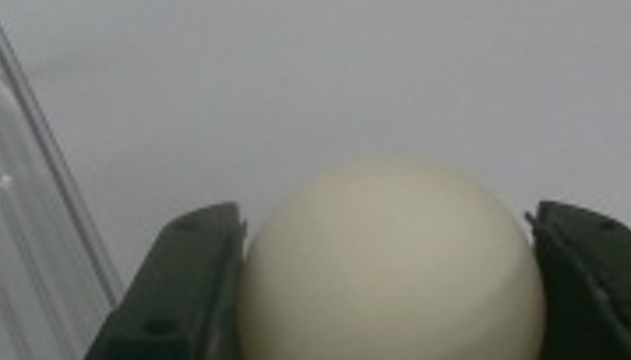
Question: Calculate the distance from the spot at pixel column 618, row 270 to the ball at pixel column 389, row 308. (Unit: centimeters)
Answer: The distance from the spot at pixel column 618, row 270 to the ball at pixel column 389, row 308 is 2.5 centimetres.

Question: Relative to the camera, is the spot at pixel column 160, row 287 farther off than the spot at pixel column 534, row 86? Return a boolean.
Answer: false

Question: Camera distance of the spot at pixel column 618, row 270, in centimeters?
Answer: The z-distance from the camera to the spot at pixel column 618, row 270 is 8.2 centimetres.

Question: Estimate depth: the ball at pixel column 389, row 308. (Unit: centimeters)
Answer: The z-distance from the camera to the ball at pixel column 389, row 308 is 8.6 centimetres.

Question: Which is the more distant of the spot at pixel column 230, row 160 and the spot at pixel column 301, row 294?
Answer: Comparing how far the spot at pixel column 230, row 160 and the spot at pixel column 301, row 294 are from the camera, the farther is the spot at pixel column 230, row 160.

Question: What's the 3D distance the spot at pixel column 347, row 33 to the spot at pixel column 230, row 160, in centimeters?
Answer: A straight line from the spot at pixel column 347, row 33 to the spot at pixel column 230, row 160 would be 7.0 centimetres long.

